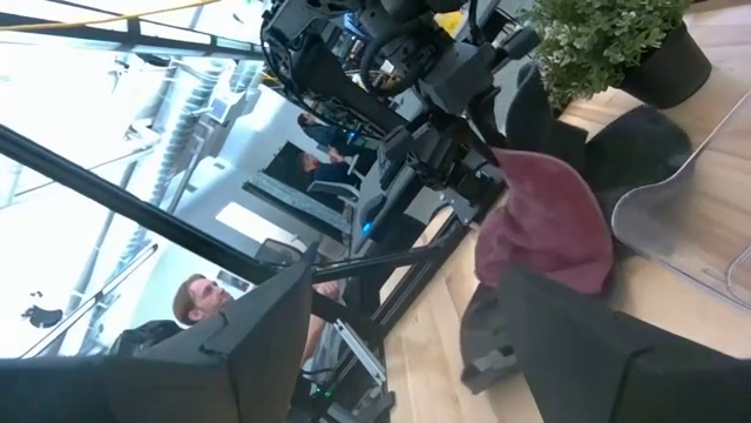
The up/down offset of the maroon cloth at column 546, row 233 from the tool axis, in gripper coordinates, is 96 mm down.
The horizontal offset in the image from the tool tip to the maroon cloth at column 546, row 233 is 164 mm right.
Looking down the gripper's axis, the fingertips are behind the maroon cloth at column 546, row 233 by 255 mm.
